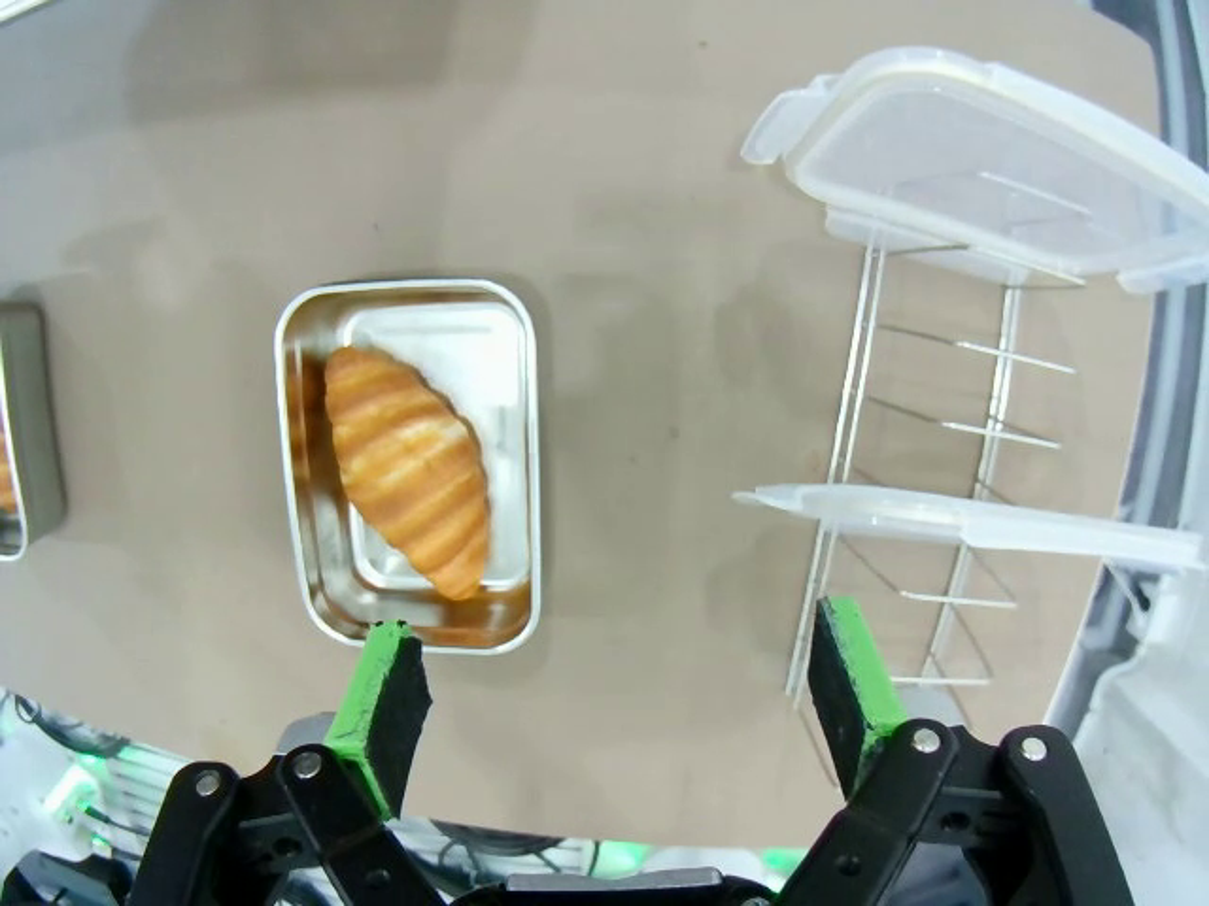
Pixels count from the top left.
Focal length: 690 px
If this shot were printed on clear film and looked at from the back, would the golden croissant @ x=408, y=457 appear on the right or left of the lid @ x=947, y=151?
Right.
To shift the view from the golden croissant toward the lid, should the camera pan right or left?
Right.
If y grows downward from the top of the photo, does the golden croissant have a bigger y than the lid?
Yes.
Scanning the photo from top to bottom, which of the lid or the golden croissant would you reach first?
The lid.
